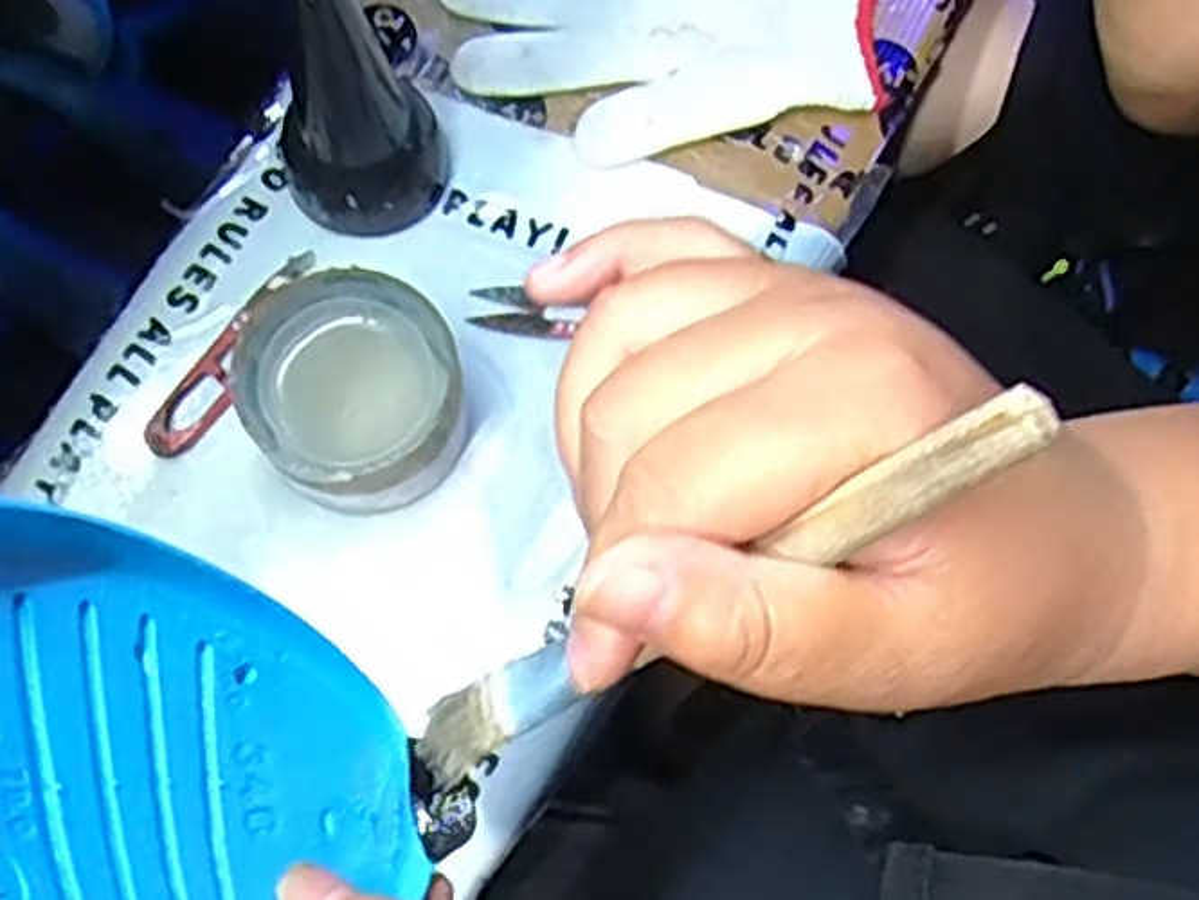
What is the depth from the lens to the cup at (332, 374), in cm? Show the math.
Edges: (353, 266), (353, 513)
Real span across the line of sight ≈ 9.7 cm
Span in the image = 513 − 266 = 247 px
Focal length ≈ 1140 px
Distance from the camera = focal length × real span ÷ span in the image = 1140 × 9.7 ÷ 247 = 44.8 cm
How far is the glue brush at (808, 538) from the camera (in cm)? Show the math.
Edges: (418, 752), (1043, 394)
Real span across the line of sight ≈ 13.5 cm
Span in the image = √((1043 − 418)² + (752 − 394)²) = 720 px
Distance from the camera = focal length × real span ÷ span in the image = 1140 × 13.5 ÷ 720 = 21.4 cm
